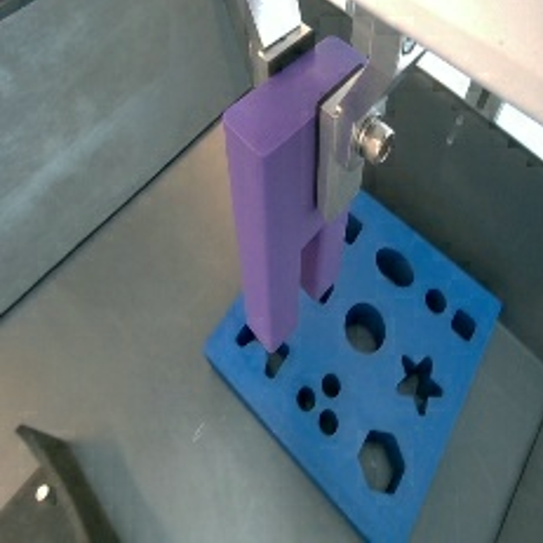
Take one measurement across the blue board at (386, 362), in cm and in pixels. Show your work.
Actual span ≈ 24.2 cm
Opposite edges: (287, 451), (475, 284)
Span in pixels = √((475 - 287)² + (451 - 284)²) = 251 px
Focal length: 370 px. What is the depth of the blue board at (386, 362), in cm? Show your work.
Distance = focal length × actual span / span in pixels = 370 × 24.2 / 251 = 35.7 cm
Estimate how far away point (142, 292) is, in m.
0.451
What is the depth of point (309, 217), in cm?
14.6
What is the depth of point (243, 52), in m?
0.568
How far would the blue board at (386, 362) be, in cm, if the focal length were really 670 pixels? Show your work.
Distance = focal length × actual span / span in pixels = 670 × 24.2 / 251 = 64.6 cm
